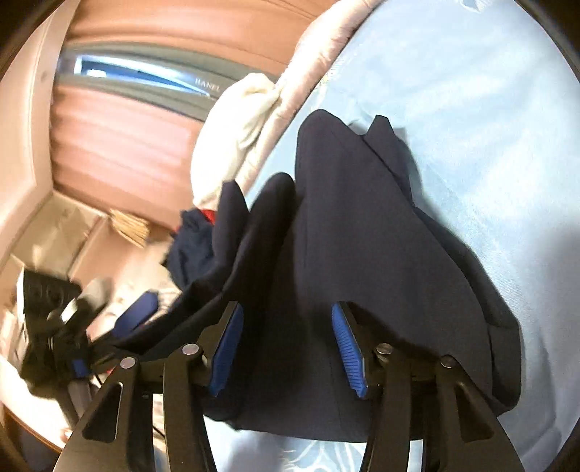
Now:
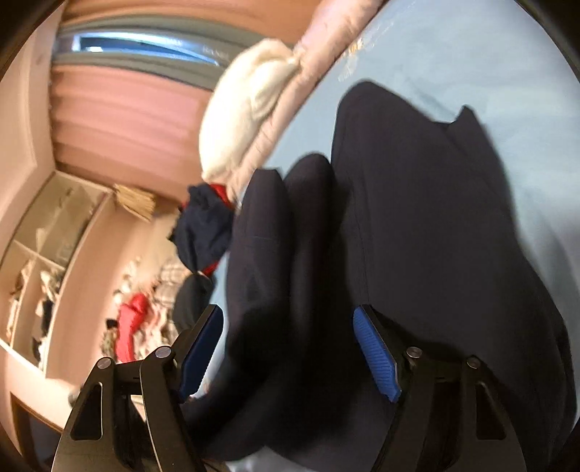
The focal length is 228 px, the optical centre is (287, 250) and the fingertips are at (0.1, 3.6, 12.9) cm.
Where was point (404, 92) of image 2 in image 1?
[353, 114]
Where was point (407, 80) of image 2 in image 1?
[356, 103]
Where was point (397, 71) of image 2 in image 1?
[351, 97]
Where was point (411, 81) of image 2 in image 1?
[358, 104]
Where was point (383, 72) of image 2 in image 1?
[343, 99]
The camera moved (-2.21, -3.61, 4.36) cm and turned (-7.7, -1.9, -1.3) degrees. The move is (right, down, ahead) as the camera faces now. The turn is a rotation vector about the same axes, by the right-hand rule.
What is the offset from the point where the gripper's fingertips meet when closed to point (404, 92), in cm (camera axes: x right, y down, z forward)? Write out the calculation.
Match in image 1: (353, 114)
Lens distortion: too large to triangulate
Estimated depth ≈ 15.0 cm
Right of the camera ≈ 10.7 cm
Down from the camera ≈ -14.5 cm
From the fingertips = (right, down, depth) - fingertips = (10.7, -14.5, 15.0) - (0.1, 3.6, 12.9) = (10.6, -18.1, 2.1) cm
Is that point where the fingertips would close? no
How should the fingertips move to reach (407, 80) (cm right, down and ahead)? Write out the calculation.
Match in image 1: (356, 103)
Lens distortion: too large to triangulate
Estimated depth ≈ 14.5 cm
Right of the camera ≈ 11.2 cm
Down from the camera ≈ -15.8 cm
From the fingertips = (right, down, depth) - fingertips = (11.2, -15.8, 14.5) - (0.1, 3.6, 12.9) = (11.1, -19.4, 1.6) cm
Is that point where the fingertips would close? no
